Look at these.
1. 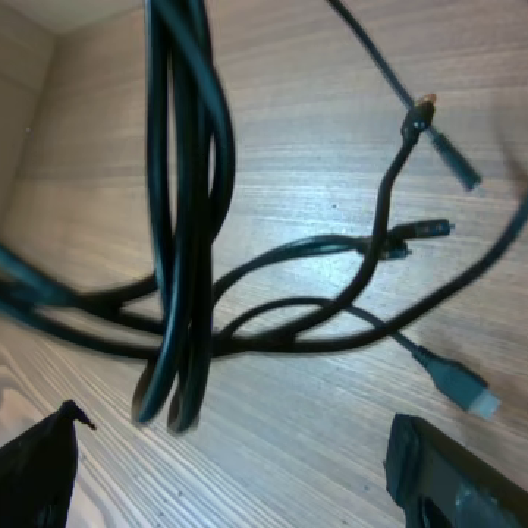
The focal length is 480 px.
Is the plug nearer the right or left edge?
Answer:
right
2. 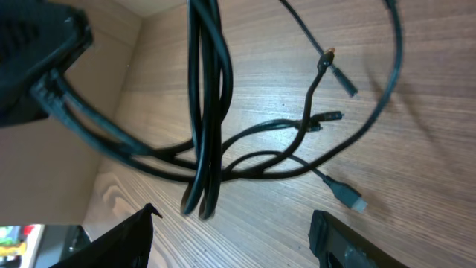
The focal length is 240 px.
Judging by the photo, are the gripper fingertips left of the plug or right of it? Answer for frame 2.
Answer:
left
